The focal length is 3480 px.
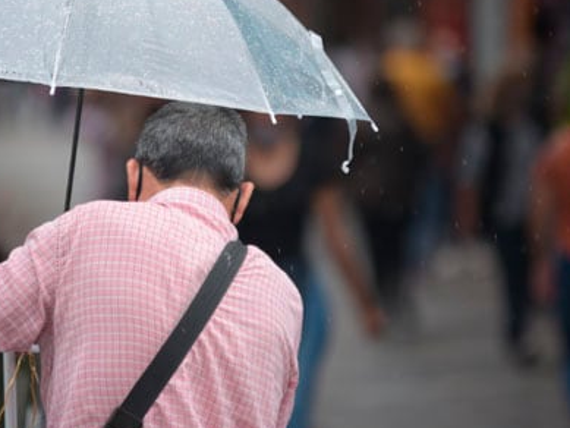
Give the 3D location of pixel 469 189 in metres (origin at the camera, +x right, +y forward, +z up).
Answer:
(1.37, 25.87, 0.18)

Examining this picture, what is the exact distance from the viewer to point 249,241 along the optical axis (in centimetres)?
1369

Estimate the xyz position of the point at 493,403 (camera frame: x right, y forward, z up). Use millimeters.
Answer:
(1202, 20168, -1097)

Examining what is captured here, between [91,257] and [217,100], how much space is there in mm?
679

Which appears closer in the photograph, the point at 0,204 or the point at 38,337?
the point at 38,337

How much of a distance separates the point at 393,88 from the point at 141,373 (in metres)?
19.1

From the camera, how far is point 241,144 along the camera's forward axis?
7225mm

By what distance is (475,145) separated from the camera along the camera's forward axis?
28.3m

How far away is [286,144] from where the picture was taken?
1400cm

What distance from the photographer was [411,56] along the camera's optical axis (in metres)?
37.1

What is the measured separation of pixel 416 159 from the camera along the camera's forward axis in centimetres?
2719

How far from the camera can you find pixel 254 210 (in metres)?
13.7

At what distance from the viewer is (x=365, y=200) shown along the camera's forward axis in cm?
2616

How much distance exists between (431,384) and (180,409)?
1514 centimetres

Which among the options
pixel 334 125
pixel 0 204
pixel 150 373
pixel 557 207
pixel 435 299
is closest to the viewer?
pixel 150 373

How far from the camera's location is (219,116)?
7.24 meters

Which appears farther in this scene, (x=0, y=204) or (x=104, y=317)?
(x=0, y=204)

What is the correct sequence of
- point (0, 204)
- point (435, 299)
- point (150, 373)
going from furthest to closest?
point (0, 204) > point (435, 299) > point (150, 373)

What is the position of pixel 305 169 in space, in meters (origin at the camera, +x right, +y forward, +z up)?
(0.08, 14.10, 0.18)

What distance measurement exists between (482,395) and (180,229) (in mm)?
14127

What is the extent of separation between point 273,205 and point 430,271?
1914 cm

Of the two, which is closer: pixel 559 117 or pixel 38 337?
pixel 38 337

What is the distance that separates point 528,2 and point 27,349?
3345 cm
